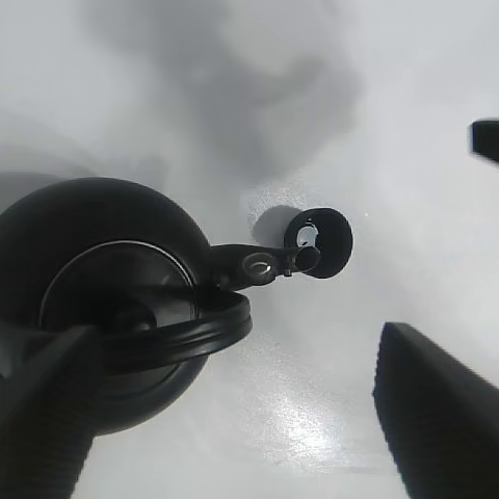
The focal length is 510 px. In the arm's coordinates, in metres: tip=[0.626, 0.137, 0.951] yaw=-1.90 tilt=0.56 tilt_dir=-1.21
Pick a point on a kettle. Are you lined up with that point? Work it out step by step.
Kettle: pixel (104, 254)
Spot straight below the gripper: (111, 291)
Error right in the picture ≈ -0.003 m
Error up in the picture ≈ 0.017 m
Picture right, in the arm's axes = (cos(yaw), sin(yaw)) = (cos(-1.90), sin(-1.90)) = (-0.323, -0.946)
Picture up, in the arm's axes = (-sin(yaw), cos(yaw)) = (0.946, -0.323)
Move = error right × picture right + error up × picture up = -0.003 × (-0.323, -0.946) + 0.017 × (0.946, -0.323) = (0.017, -0.003) m
New position = tip + move = (0.626, 0.137) + (0.017, -0.003) = (0.643, 0.134) m
Length of the move = √(0.017² + (-0.003)²) = 0.017 m
Lined up (within 0.02 m)? 0.017 < 0.02, so yes
